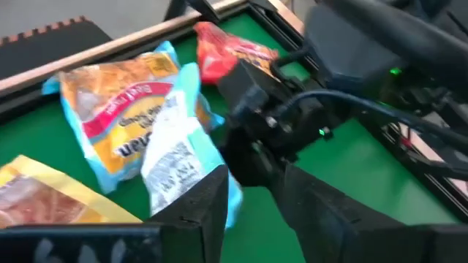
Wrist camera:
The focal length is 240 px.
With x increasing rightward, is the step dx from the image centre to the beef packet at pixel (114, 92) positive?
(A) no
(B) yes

(A)

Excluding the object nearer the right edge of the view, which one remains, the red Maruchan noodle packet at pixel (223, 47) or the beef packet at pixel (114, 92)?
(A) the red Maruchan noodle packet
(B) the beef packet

(B)

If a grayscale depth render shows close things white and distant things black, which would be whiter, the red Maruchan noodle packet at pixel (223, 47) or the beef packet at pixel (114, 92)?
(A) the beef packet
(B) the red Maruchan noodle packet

(A)

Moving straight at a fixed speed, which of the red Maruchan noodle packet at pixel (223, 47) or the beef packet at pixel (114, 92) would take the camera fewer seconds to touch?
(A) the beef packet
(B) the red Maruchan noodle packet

(A)

